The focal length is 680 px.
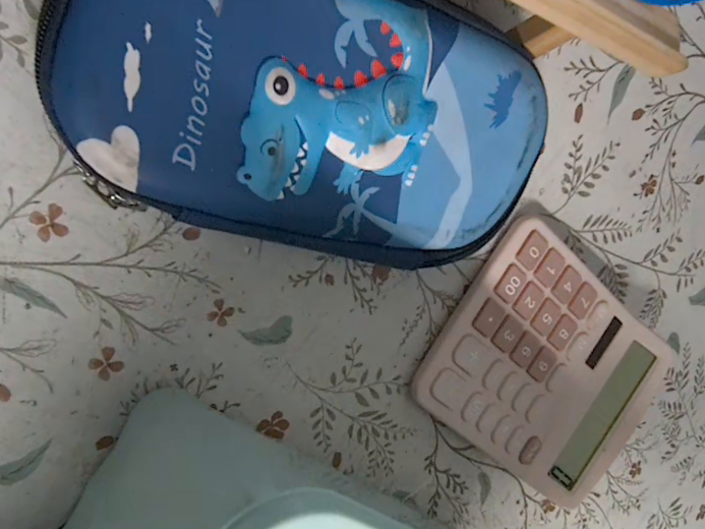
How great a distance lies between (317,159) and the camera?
279 mm

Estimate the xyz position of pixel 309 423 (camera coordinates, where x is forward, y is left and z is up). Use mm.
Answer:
(357, 23, -80)

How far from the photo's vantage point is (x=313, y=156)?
0.28 m

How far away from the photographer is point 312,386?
35.2 cm

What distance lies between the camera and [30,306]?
27.1cm

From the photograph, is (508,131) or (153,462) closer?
(153,462)

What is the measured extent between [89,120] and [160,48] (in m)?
0.03

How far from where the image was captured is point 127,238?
0.932 feet

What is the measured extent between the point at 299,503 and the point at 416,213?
0.527ft

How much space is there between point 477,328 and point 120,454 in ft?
0.65

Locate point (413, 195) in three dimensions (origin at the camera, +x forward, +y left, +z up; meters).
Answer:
(0.313, -0.027, 0.028)

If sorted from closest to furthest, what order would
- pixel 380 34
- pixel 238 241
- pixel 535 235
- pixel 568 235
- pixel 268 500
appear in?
pixel 268 500
pixel 380 34
pixel 238 241
pixel 535 235
pixel 568 235

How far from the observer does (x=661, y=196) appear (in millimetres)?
457

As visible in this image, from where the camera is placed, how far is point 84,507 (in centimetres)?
28.2

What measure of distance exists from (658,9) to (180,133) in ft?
0.65

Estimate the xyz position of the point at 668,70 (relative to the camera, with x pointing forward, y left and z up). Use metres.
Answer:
(0.295, -0.130, 0.074)

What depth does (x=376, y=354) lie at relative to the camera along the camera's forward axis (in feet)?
1.21

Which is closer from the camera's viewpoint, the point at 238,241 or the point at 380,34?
the point at 380,34

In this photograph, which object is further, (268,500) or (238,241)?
(238,241)

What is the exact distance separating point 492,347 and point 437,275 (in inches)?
2.06

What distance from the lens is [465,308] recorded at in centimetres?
37.9

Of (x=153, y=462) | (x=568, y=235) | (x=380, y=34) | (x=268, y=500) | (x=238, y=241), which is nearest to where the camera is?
(x=268, y=500)

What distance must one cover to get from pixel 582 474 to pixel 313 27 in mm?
304
